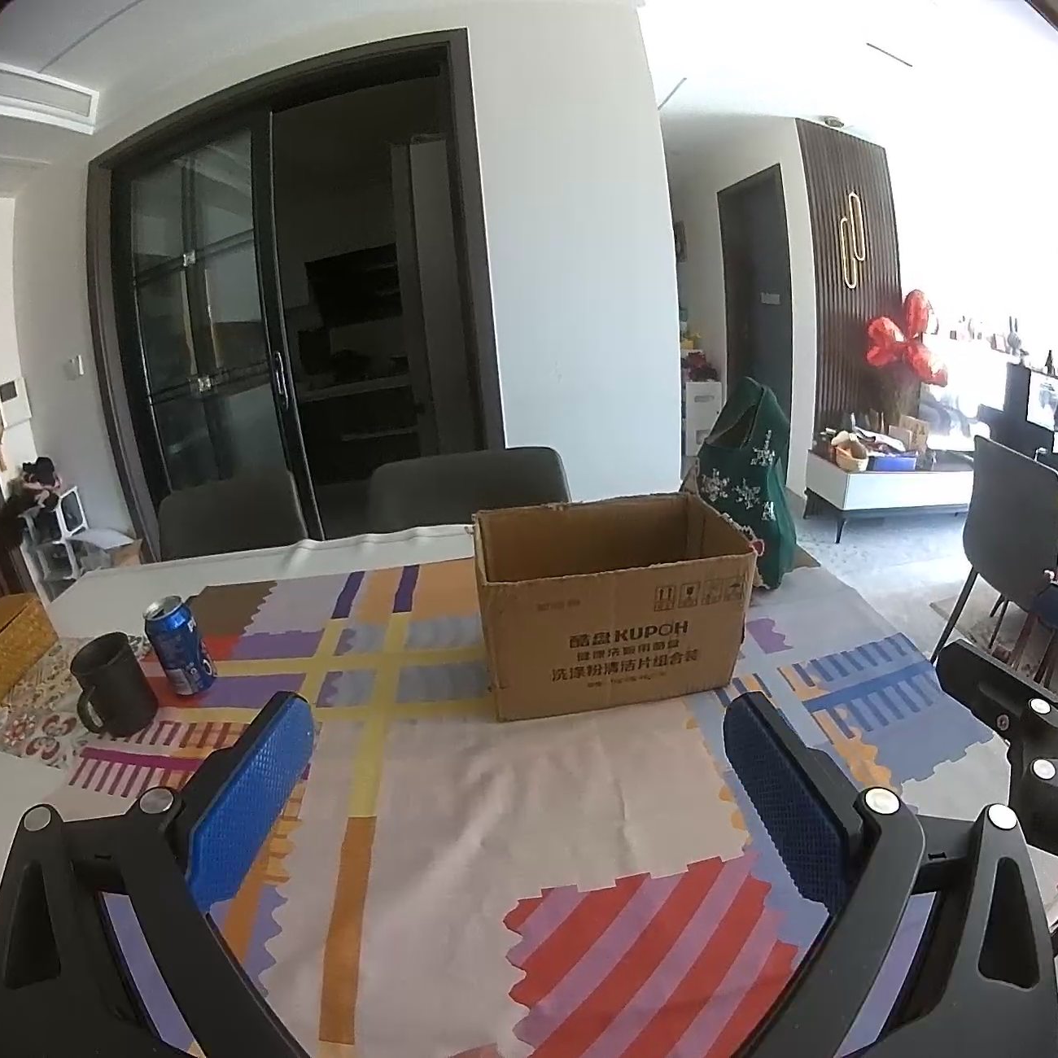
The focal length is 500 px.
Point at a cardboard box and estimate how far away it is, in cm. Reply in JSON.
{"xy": [612, 601], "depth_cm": 38.9}
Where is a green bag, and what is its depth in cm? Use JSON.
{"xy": [743, 453], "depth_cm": 55.7}
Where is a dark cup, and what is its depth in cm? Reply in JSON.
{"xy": [119, 703], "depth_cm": 40.8}
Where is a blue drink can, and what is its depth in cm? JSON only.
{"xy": [168, 622], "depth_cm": 45.1}
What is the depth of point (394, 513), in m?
0.908
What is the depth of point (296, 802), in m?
0.362
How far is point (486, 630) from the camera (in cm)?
39.7
